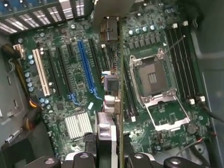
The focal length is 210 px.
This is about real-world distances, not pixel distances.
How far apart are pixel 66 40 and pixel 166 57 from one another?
0.619 ft

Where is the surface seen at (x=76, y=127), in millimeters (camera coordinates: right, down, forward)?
(-66, 80, 380)

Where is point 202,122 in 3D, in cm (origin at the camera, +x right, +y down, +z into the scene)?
(17.5, 7.5, 41.7)

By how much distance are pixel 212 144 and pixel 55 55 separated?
1.161 ft

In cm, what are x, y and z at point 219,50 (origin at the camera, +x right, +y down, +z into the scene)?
(17.1, -5.4, 33.9)

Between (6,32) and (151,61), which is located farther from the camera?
(151,61)

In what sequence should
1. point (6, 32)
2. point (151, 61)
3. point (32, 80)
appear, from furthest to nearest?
point (151, 61), point (32, 80), point (6, 32)

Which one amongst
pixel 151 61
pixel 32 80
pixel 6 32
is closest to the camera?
pixel 6 32

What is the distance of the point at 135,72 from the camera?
1.286 ft

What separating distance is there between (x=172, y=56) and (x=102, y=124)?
29.6 centimetres

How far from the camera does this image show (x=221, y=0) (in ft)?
0.995

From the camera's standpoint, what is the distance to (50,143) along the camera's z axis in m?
0.357

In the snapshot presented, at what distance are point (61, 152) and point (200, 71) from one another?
30.4 cm

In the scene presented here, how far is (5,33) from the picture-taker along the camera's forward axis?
33.5cm

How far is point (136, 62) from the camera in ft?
1.271

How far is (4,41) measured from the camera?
1.073 feet

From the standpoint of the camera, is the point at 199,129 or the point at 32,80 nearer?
the point at 32,80

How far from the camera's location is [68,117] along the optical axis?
37.6 cm

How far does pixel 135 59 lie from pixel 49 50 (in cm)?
15.9

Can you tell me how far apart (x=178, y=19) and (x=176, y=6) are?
25 mm

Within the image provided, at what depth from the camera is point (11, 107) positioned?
295mm

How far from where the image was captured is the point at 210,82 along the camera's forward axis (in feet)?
1.270

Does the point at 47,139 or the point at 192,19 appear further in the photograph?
the point at 192,19
